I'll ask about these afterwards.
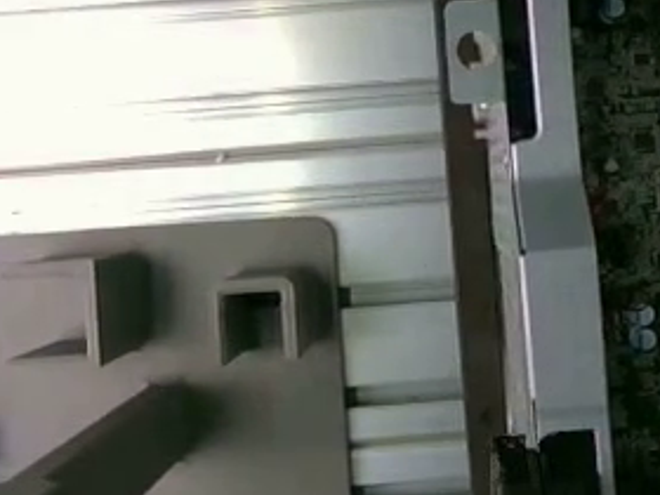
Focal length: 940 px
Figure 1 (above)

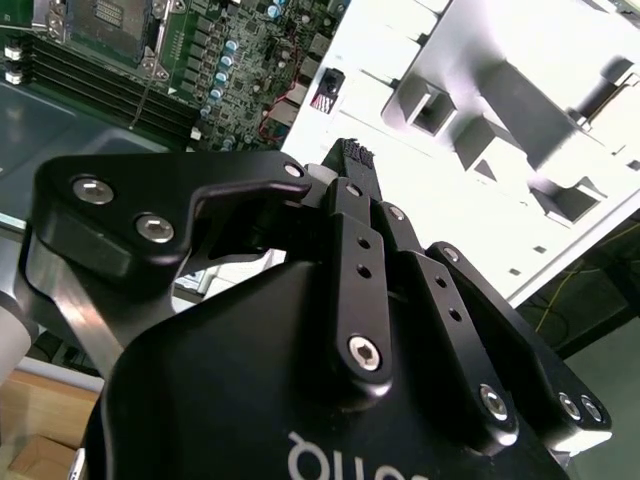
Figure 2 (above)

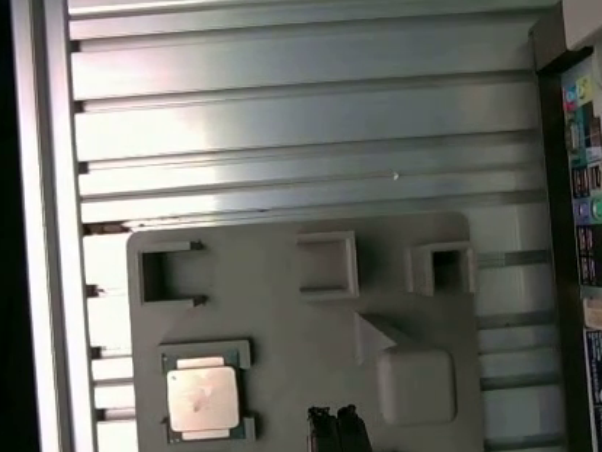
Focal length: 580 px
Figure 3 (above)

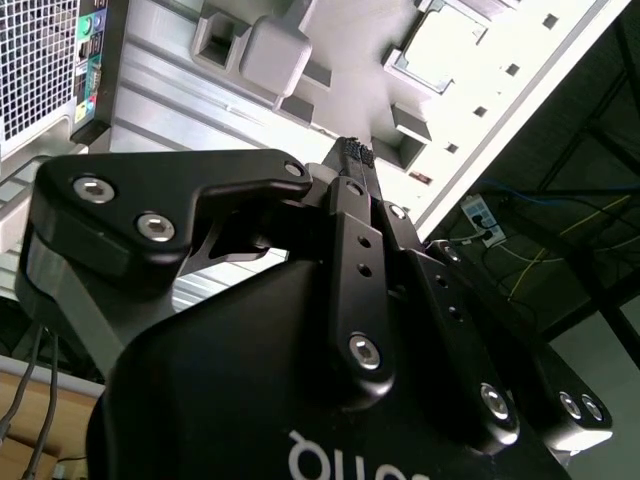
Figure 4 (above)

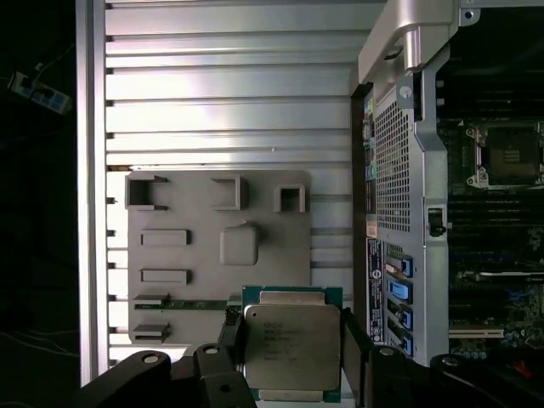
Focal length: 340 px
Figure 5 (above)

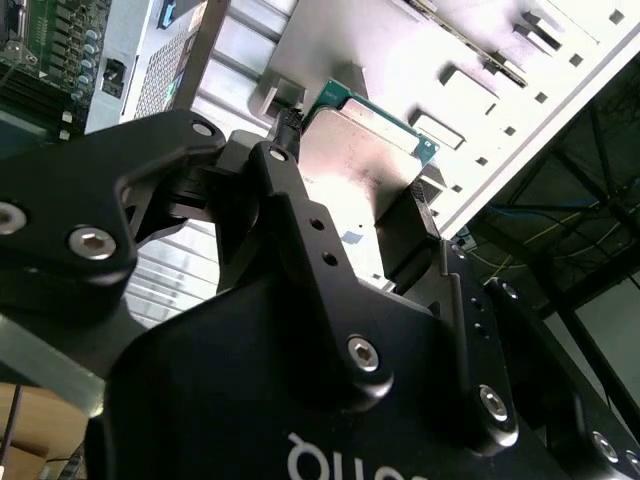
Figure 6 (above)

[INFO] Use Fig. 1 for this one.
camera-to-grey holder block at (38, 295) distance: 39 cm.
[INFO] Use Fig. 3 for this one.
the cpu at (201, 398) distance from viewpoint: 35 cm.
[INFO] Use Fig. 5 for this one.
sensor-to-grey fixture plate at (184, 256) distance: 40 cm.
